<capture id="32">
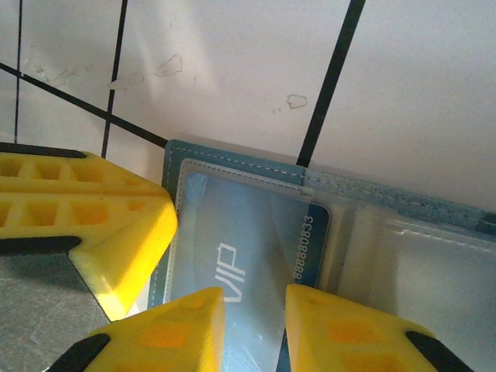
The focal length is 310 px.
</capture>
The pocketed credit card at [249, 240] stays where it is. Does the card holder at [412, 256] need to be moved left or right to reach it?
left

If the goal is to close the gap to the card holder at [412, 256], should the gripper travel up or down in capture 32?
up

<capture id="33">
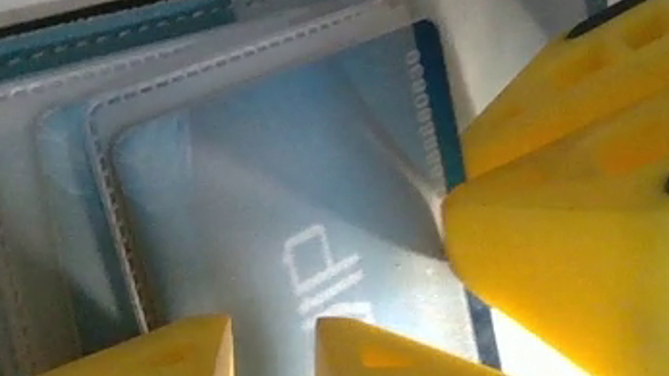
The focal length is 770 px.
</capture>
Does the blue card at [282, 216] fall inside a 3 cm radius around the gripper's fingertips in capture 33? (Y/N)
Y

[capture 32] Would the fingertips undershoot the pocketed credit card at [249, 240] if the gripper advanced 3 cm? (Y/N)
N

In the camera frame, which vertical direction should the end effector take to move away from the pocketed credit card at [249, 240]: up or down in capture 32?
down

